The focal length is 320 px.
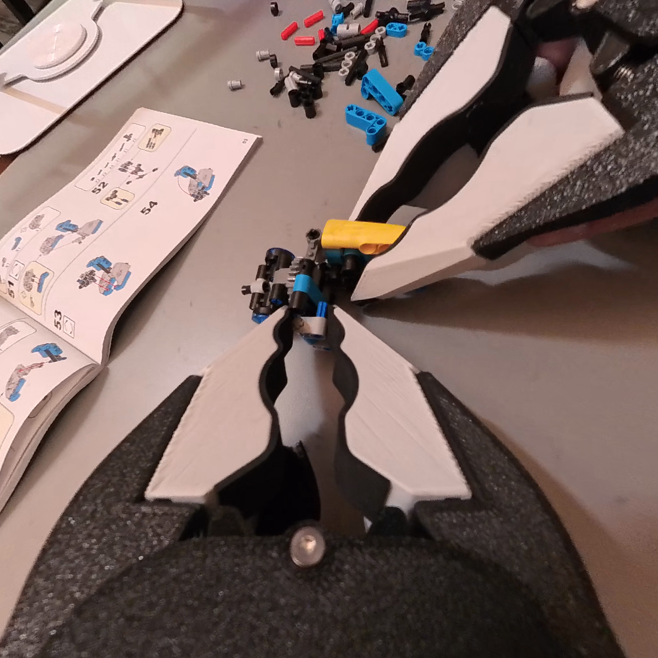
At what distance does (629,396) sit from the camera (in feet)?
0.446

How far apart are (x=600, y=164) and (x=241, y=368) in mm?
106

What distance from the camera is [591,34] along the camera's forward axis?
3.60 inches

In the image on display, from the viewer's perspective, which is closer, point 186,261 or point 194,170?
point 186,261

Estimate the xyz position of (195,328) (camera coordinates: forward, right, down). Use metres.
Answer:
(0.181, -0.077, 0.000)

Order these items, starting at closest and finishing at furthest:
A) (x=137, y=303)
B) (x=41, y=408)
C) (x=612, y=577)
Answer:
(x=612, y=577)
(x=41, y=408)
(x=137, y=303)

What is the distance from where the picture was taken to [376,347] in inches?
4.20

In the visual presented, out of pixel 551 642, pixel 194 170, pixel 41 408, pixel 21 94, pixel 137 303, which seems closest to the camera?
pixel 551 642

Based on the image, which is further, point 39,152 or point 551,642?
point 39,152

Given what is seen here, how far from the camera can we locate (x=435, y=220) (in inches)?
4.57

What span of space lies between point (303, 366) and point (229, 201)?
0.126 meters

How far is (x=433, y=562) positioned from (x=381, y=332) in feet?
0.389

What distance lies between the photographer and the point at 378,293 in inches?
5.60

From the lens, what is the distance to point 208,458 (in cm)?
6.7

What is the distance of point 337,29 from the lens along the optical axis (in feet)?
0.801

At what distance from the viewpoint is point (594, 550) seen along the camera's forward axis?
0.392ft

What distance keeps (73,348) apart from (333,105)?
9.16 inches

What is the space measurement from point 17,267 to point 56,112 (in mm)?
174

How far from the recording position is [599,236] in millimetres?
163

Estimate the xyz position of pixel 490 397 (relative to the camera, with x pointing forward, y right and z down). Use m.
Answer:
(0.144, 0.071, 0.031)

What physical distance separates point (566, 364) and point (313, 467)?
12.1 cm

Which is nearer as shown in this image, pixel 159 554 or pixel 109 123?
pixel 159 554

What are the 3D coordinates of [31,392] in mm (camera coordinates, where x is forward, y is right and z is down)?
(158, -157, 34)
